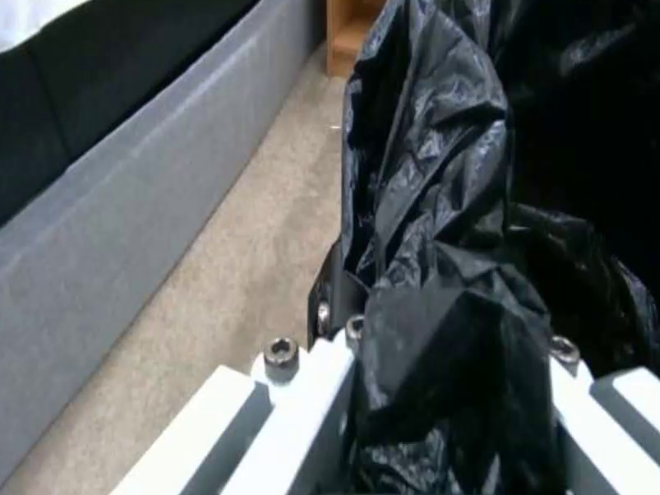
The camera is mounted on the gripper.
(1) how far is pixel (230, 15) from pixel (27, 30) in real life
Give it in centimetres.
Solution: About 42.3 cm
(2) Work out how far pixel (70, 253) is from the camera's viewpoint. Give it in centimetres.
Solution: About 45.6 cm
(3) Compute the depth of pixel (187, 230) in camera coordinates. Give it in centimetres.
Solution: About 64.5 cm
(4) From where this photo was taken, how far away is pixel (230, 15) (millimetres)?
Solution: About 722 mm
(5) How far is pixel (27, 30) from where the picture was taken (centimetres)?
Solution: About 34.4 cm
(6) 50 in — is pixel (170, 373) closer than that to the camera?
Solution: Yep
